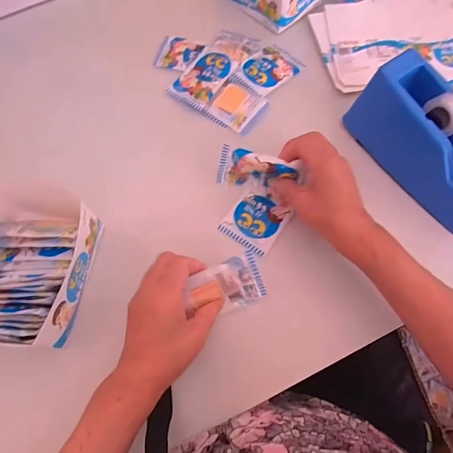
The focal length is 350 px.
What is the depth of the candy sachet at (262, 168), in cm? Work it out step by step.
Endpoints: (219, 162), (298, 176)
Actual size: about 9.0 cm
Apparent size = sqrt((298 - 219)^2 + (176 - 162)^2) = 80 px
Distance from the camera = focal length * actual size / apparent size = 350 * 9.0 / 80 = 39.4 cm
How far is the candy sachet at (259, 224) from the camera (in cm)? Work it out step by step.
Endpoints: (270, 197), (238, 243)
Actual size: about 6.6 cm
Apparent size = sqrt((270 - 238)^2 + (243 - 197)^2) = 56 px
Distance from the camera = focal length * actual size / apparent size = 350 * 6.6 / 56 = 41.2 cm
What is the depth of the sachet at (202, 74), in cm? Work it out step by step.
Endpoints: (223, 51), (184, 101)
Actual size: about 8.8 cm
Apparent size = sqrt((223 - 184)^2 + (101 - 51)^2) = 63 px
Distance from the camera = focal length * actual size / apparent size = 350 * 8.8 / 63 = 48.9 cm
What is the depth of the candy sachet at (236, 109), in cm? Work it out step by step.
Endpoints: (247, 87), (219, 124)
Actual size: about 6.3 cm
Apparent size = sqrt((247 - 219)^2 + (124 - 87)^2) = 46 px
Distance from the camera = focal length * actual size / apparent size = 350 * 6.3 / 46 = 47.9 cm
